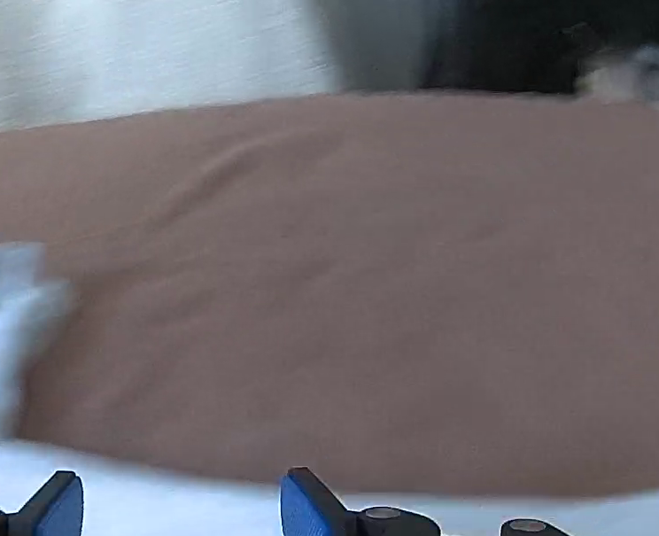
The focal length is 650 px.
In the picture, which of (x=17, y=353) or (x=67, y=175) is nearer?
(x=17, y=353)

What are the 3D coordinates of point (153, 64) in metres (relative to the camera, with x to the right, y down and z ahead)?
(-0.201, -0.248, 0.751)

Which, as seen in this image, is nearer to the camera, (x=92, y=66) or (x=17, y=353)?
(x=17, y=353)

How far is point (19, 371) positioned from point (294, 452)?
0.14m

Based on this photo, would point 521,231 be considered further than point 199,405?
Yes

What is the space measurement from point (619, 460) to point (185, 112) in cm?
42.6

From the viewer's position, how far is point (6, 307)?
0.987 ft

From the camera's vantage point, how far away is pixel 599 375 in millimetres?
269

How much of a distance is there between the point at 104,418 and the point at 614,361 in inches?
8.75

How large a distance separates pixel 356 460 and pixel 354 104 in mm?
344

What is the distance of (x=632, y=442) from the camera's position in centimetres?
23.8

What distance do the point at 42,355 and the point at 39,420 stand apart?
0.04 metres

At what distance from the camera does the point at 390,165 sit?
428 mm

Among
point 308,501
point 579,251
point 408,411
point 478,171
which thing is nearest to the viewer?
point 308,501

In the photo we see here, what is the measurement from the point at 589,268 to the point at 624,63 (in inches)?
25.85

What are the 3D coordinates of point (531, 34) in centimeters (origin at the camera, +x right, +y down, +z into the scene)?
(28.4, -31.2, 83.0)

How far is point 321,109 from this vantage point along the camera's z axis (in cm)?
51.1

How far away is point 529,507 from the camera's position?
0.711 feet

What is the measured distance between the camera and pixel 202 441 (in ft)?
0.80

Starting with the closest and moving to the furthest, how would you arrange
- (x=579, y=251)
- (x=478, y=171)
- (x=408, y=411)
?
(x=408, y=411), (x=579, y=251), (x=478, y=171)

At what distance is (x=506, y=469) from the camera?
23.1cm

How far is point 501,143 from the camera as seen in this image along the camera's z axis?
0.45 meters

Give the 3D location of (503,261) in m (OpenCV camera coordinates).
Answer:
(0.091, -0.004, 0.338)
